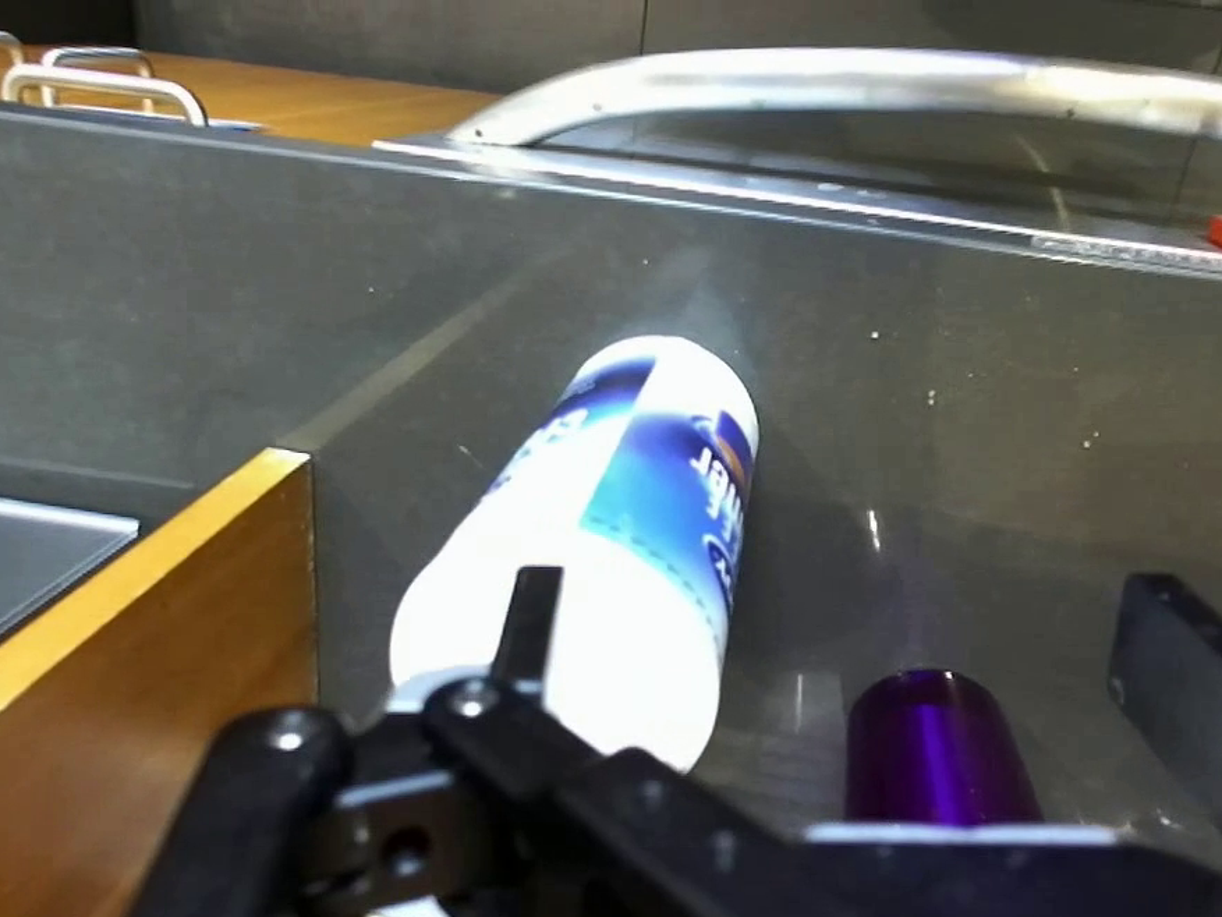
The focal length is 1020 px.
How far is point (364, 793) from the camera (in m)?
0.110
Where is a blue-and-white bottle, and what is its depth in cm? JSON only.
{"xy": [629, 549], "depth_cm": 22.6}
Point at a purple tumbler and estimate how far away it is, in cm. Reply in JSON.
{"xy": [939, 753], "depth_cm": 37.5}
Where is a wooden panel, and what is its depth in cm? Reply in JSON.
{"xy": [167, 671], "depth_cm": 34.0}
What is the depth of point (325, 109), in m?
0.800
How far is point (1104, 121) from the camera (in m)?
0.407
